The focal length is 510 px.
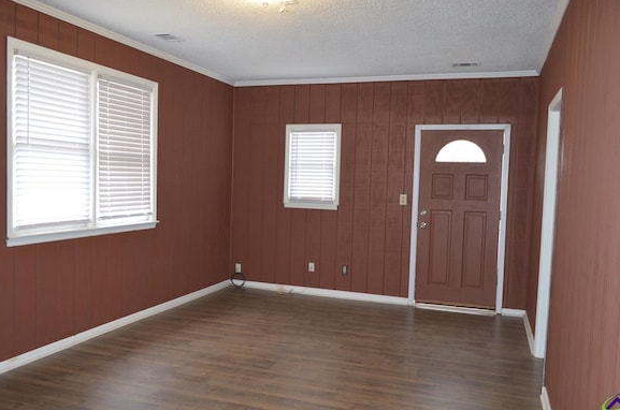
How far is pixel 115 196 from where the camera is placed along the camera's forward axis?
170 inches

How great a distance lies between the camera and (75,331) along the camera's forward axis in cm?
400

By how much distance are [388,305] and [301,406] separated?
2.78 metres

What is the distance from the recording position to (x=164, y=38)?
434 centimetres

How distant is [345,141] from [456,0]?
2.73 m

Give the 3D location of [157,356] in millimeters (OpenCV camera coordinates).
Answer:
(-1155, 1150, 3805)

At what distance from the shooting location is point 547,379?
123 inches

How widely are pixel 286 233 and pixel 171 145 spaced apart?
6.01ft

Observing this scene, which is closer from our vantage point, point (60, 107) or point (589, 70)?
point (589, 70)

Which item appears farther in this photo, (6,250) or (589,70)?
(6,250)

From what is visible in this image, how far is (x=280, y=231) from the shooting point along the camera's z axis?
6201 millimetres

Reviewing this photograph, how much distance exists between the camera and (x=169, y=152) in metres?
5.04

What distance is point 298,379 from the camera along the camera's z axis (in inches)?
136

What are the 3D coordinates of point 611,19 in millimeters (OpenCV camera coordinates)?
(1101, -676, 1867)

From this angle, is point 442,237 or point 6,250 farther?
point 442,237

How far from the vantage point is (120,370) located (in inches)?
138

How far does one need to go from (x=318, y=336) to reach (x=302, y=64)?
8.95ft

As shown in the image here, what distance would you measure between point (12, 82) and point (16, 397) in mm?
2013

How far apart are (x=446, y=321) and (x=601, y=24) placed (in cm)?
355

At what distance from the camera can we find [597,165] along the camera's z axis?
200 centimetres

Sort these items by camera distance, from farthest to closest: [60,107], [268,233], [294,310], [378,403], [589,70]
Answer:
[268,233] → [294,310] → [60,107] → [378,403] → [589,70]

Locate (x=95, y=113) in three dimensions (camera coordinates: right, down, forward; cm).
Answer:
(-172, -74, 404)

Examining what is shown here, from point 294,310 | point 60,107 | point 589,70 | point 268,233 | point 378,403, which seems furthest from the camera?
point 268,233
